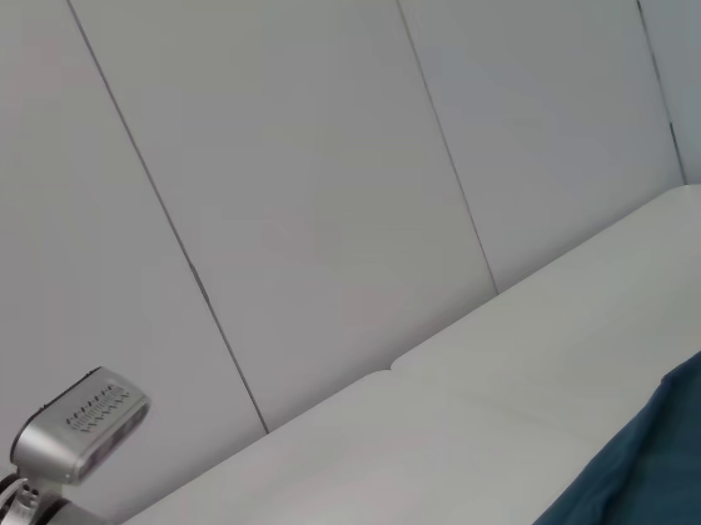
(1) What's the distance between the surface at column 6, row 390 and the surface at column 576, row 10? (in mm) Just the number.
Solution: 856
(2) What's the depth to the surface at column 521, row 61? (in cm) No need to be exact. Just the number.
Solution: 103
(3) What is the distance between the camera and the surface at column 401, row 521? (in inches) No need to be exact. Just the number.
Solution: 25
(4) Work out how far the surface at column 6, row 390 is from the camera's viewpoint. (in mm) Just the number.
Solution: 798
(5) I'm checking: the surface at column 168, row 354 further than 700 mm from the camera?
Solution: yep
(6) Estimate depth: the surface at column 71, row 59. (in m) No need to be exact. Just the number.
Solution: 0.79
